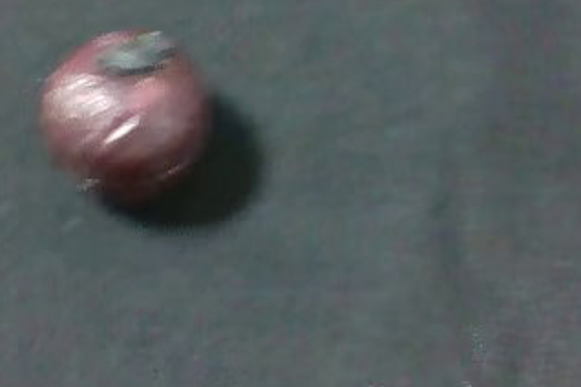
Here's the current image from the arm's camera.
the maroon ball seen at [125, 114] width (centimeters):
5.6
